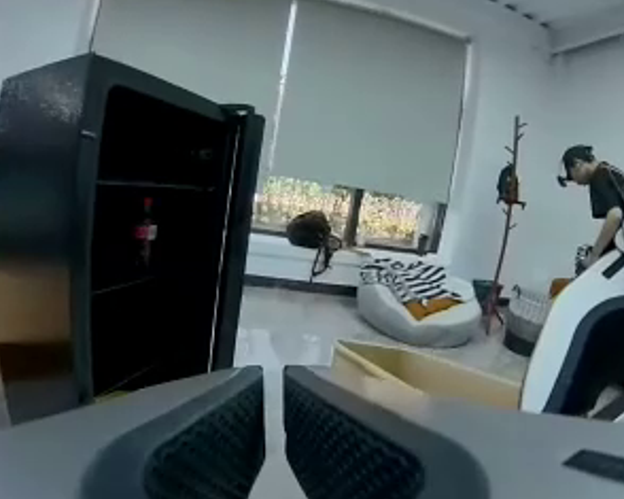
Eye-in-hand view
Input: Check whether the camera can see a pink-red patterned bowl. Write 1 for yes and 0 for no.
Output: 0
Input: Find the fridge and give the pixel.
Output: (122, 230)
